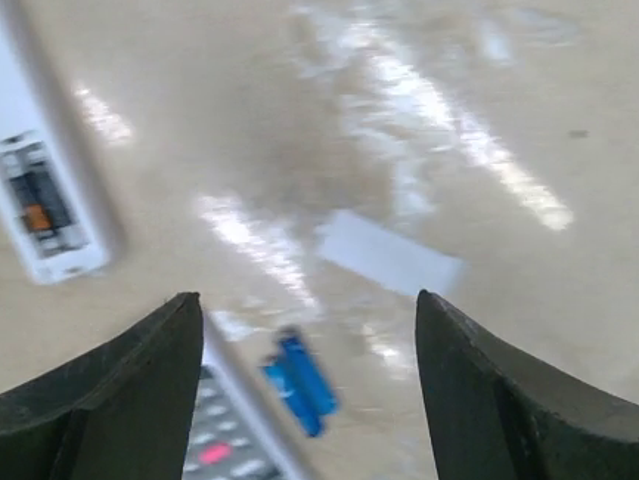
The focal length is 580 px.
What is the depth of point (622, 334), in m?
0.267
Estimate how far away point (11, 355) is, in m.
0.276
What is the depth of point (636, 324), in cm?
26.6
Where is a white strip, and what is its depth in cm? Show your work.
Pixel: (357, 245)
Opposite edges: (322, 229), (452, 287)
Size in pixels = sqrt((452 - 322)^2 + (287 - 229)^2) = 142 px
Physical size: about 6.4 cm
Distance from the camera = focal length * physical size / size in pixels = 580 * 6.4 / 142 = 26.1 cm
